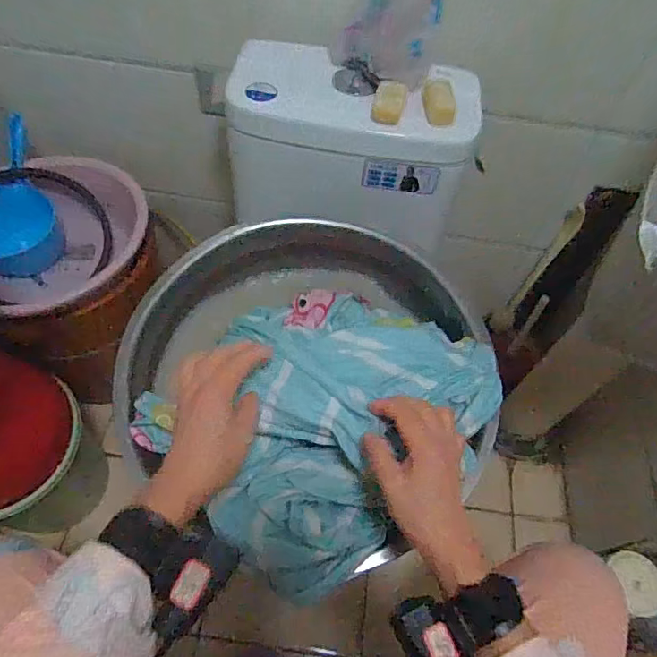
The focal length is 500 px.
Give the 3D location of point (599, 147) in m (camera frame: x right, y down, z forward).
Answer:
(0.520, -0.348, 0.956)

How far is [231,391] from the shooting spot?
421 mm

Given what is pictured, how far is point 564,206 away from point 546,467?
1.930ft

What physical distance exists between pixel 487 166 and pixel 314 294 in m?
0.575

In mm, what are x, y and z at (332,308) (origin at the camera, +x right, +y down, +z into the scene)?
(6, -28, 690)

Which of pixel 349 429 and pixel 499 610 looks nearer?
pixel 499 610

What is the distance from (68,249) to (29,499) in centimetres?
46.2

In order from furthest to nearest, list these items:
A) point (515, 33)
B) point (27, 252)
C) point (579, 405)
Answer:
point (579, 405) > point (27, 252) > point (515, 33)

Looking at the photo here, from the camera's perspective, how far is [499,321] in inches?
49.00

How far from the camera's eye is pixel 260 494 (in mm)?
507

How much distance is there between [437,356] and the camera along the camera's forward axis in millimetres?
523

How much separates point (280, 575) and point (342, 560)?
0.063 m

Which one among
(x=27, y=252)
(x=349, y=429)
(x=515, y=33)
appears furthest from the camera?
(x=27, y=252)

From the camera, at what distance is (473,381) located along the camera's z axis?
19.68 inches

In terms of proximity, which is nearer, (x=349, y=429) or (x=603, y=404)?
(x=349, y=429)

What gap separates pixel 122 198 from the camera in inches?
37.33

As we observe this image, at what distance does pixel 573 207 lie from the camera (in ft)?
3.381

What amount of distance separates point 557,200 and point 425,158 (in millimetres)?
494

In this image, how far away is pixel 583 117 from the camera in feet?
3.057

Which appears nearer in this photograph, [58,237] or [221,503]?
[221,503]

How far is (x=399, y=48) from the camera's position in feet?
2.161

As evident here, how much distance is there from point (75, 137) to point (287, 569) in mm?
1090

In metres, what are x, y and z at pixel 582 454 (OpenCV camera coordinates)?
(0.540, 0.268, 1.059)
